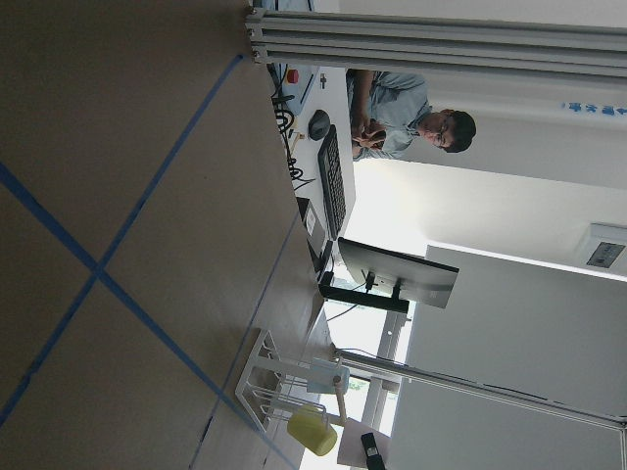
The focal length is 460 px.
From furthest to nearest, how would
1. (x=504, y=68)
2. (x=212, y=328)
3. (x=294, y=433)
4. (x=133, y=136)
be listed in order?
(x=294, y=433)
(x=212, y=328)
(x=504, y=68)
(x=133, y=136)

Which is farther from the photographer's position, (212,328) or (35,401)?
(212,328)

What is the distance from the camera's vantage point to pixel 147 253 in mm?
495

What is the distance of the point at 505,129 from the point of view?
7.968 feet

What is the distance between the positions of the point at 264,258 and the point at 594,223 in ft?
7.440

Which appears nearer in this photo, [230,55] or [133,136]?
[133,136]

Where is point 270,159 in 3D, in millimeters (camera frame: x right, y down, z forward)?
(-73, -132, 767)

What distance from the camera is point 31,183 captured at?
1.136ft

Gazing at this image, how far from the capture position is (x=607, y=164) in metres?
2.246

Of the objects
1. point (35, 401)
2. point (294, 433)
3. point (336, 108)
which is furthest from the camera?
point (336, 108)

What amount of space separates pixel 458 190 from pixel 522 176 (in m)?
0.347

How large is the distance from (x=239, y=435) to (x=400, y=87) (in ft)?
5.553

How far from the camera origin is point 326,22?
0.562 metres

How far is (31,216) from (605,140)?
263.1 centimetres

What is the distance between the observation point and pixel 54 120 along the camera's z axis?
355 millimetres

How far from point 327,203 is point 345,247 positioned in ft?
1.090

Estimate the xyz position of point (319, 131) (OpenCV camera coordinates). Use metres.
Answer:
(0.016, -0.291, 1.249)

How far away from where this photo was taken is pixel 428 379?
4.794ft

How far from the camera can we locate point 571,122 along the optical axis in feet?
7.688

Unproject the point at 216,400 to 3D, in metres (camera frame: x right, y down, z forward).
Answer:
(-0.156, 0.261, 0.727)

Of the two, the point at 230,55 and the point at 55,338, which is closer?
the point at 55,338

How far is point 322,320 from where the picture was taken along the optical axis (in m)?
1.332

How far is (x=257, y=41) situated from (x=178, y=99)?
0.175 meters
